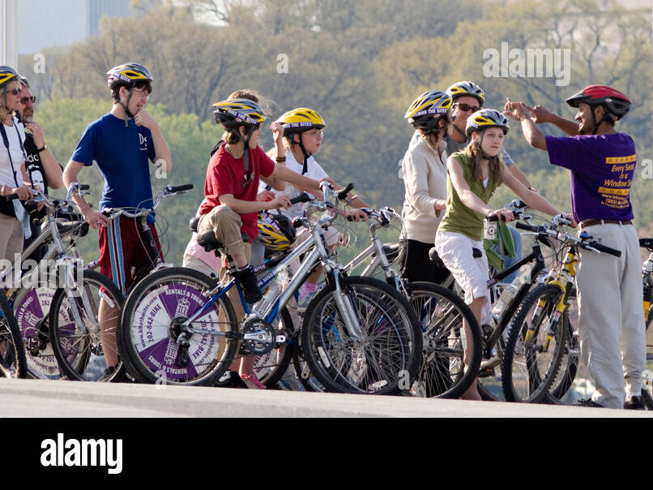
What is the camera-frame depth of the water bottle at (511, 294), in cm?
1610.9
